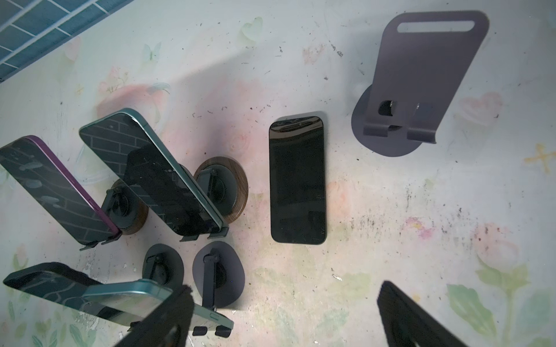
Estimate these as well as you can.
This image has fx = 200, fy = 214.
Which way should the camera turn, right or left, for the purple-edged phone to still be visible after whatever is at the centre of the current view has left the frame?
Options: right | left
left

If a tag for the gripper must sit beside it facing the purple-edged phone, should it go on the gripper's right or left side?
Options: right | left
left

